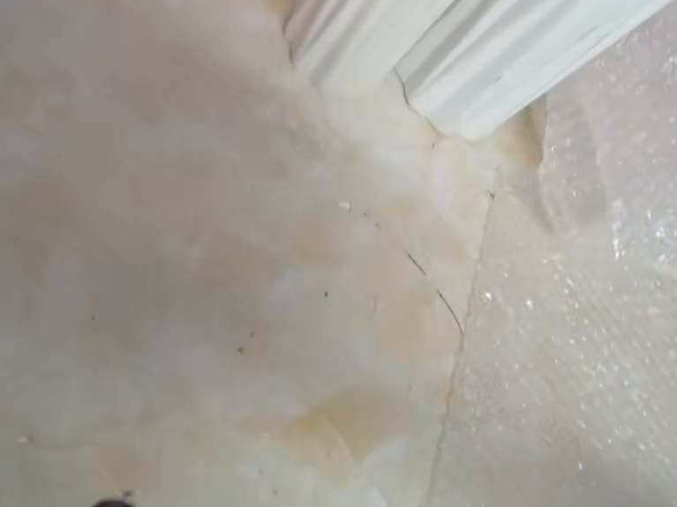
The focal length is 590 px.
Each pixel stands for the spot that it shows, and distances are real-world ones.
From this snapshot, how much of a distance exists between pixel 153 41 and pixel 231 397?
148mm

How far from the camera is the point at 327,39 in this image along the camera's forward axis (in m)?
0.273

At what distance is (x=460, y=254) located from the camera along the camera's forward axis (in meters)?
0.317

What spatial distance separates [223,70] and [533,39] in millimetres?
146

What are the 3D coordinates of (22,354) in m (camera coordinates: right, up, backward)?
(-0.104, -0.030, -0.219)

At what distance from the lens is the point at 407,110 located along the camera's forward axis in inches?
12.91

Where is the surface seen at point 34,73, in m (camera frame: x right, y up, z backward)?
(-0.117, 0.067, -0.244)

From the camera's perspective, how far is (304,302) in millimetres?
269

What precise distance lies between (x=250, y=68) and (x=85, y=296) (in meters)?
0.123

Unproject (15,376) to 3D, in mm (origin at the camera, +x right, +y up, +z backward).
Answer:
(-105, -36, -217)

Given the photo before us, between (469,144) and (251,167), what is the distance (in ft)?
0.450

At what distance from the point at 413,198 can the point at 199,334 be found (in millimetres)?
128

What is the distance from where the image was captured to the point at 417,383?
284mm

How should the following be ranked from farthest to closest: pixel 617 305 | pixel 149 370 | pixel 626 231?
pixel 617 305
pixel 626 231
pixel 149 370

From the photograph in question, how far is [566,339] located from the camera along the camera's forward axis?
0.334 meters

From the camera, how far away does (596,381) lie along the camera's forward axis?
336 millimetres

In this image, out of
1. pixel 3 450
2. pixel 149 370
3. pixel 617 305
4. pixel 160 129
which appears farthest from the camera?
pixel 617 305

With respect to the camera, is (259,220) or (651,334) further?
(651,334)

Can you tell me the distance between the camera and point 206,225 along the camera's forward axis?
0.259 meters

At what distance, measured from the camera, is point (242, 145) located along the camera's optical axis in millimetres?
276

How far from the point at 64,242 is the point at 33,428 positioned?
0.198 ft

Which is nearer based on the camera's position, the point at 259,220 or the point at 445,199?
the point at 259,220

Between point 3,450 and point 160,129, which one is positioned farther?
point 160,129
